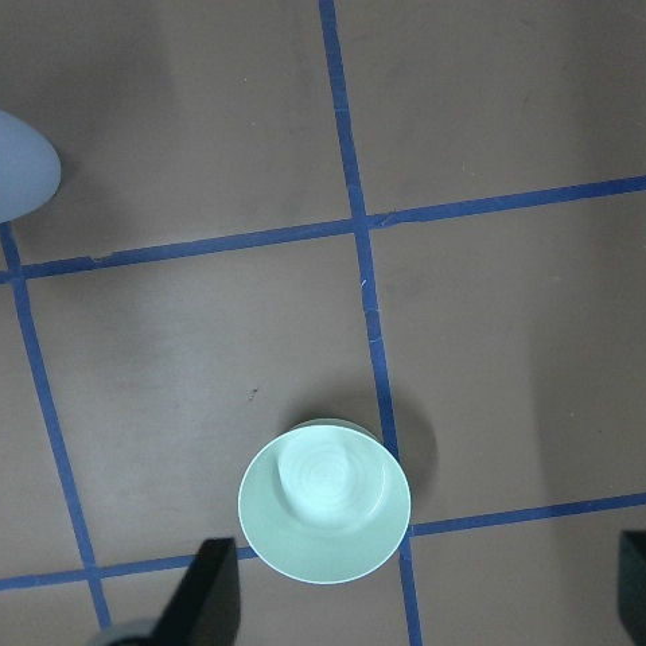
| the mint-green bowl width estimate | 5 inches |
